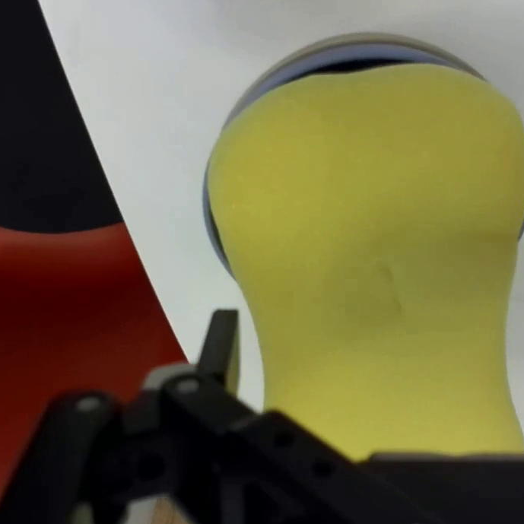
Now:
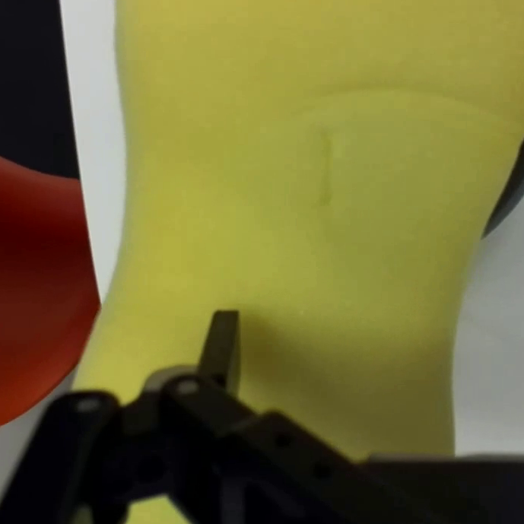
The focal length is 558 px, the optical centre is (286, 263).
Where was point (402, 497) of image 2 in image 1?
on the gripper
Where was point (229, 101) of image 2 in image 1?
[317, 267]
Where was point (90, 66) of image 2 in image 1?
[133, 189]
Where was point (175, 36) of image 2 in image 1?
[269, 237]
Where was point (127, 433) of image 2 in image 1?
on the gripper
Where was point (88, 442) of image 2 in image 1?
on the gripper
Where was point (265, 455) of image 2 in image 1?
on the gripper
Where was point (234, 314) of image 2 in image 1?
on the gripper
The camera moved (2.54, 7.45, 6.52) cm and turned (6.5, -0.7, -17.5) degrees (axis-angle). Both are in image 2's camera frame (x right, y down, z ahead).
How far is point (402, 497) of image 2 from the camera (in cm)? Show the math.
In image 1: it moves with the camera, so can't triangulate
Depth by eye ≈ 7.7 cm
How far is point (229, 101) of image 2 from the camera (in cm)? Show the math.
In image 1: (317, 267)
Lens distortion: small
With the camera's turn undone = (317, 267) rotated by (-6.5, 0.7, 17.5) degrees = (312, 340)
Parallax in y = 340 - 101 = 239 px
Pixels from centre = 340 - 263 = 77 px
Depth = (focal length * move down - pixels from centre * move ahead) / parallax = (558 * 7.45 - 77 * 6.52) / 239 = (4157.1 - 502.04) / 239 = 3655.06 / 239 = 15.3 cm
